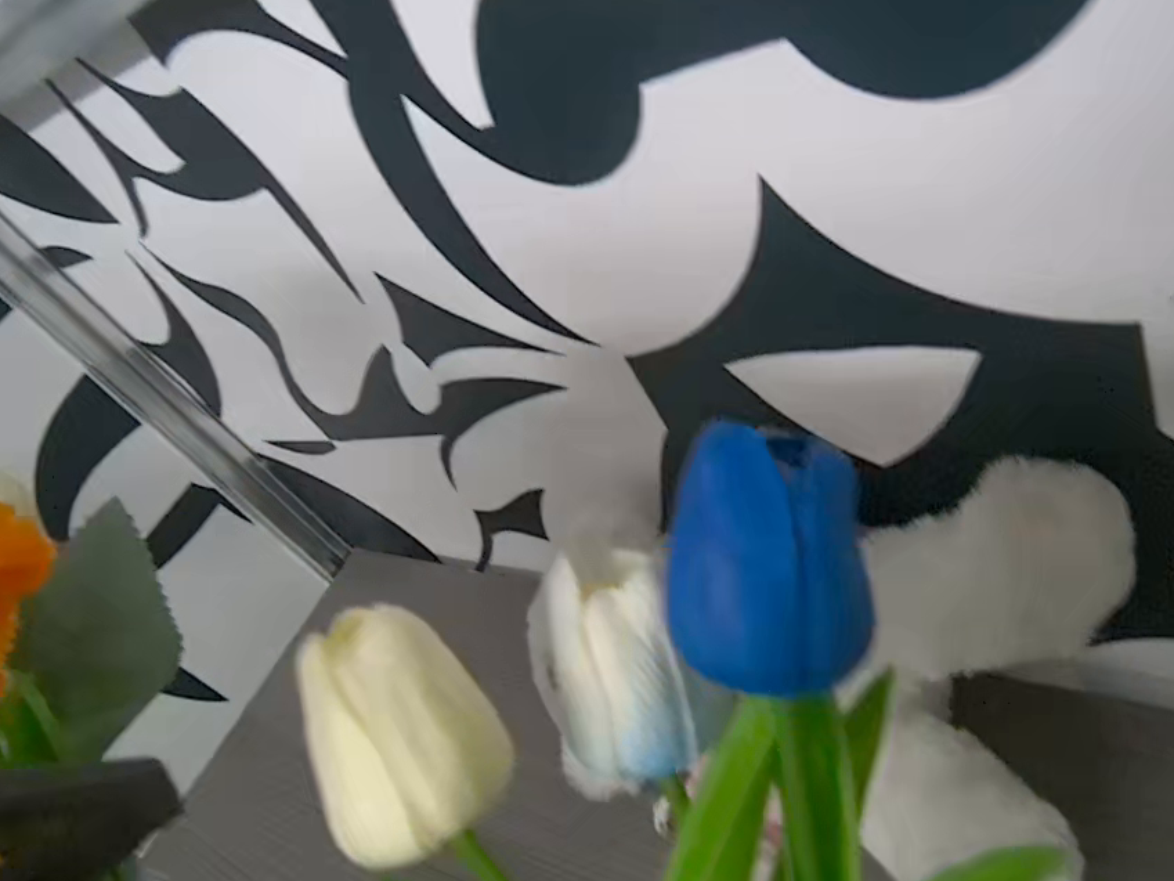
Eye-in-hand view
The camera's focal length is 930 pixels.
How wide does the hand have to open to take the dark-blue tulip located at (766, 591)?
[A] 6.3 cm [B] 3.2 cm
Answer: [B] 3.2 cm
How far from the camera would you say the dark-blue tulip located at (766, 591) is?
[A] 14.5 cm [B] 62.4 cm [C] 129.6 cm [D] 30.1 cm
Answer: [A] 14.5 cm
